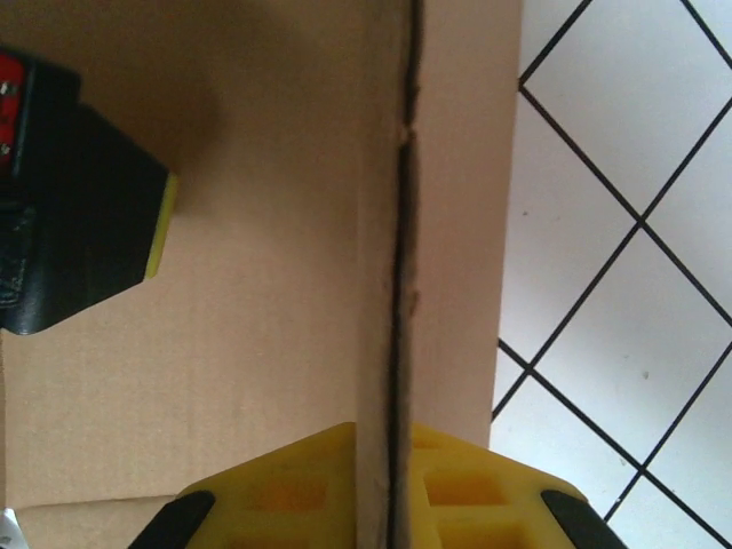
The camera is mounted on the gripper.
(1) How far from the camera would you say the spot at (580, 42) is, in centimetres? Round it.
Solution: Around 22 centimetres
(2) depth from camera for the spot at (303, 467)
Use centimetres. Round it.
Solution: Around 7 centimetres
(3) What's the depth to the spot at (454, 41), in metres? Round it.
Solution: Around 0.20 metres
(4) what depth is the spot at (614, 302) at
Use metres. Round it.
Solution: Around 0.24 metres
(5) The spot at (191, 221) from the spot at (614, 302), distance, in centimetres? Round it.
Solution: Around 22 centimetres
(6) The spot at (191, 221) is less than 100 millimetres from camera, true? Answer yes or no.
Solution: No
